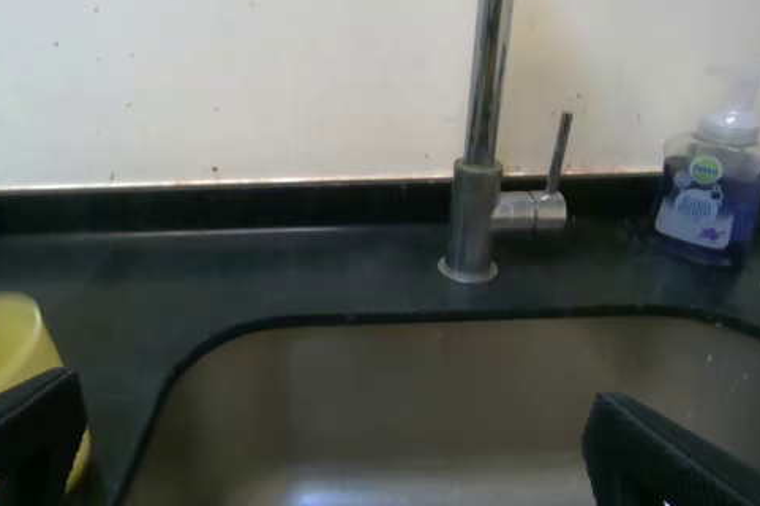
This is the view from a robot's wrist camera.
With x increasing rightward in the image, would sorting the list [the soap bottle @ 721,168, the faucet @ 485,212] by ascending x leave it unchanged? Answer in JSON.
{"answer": "no"}
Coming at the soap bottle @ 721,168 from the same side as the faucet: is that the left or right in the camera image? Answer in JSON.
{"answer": "left"}
